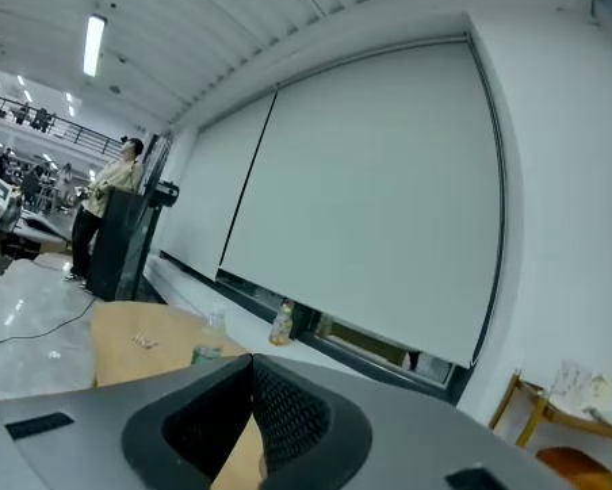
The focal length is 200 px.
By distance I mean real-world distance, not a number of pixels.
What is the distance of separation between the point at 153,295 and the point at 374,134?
256.6cm

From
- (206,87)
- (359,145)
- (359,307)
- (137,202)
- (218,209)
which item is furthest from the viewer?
(206,87)

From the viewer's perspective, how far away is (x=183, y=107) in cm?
267.7

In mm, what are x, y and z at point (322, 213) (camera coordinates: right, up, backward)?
(102, 188, -1235)

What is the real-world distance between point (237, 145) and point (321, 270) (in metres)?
1.65

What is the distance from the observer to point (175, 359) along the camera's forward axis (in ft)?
1.45

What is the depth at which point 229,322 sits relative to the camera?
1127 mm

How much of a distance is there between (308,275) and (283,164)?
87.9 cm

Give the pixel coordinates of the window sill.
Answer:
(321,356)

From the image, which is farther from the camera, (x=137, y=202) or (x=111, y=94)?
(x=111, y=94)

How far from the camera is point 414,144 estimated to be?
1.04 m

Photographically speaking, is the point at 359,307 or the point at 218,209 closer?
the point at 359,307

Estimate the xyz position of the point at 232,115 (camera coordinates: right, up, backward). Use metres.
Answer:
(-0.860, 1.675, -2.278)

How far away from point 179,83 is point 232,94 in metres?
1.03

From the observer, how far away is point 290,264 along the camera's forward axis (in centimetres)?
125.7

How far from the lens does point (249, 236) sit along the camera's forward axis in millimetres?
1514

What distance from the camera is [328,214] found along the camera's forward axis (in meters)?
1.21

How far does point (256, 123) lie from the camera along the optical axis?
1897 millimetres
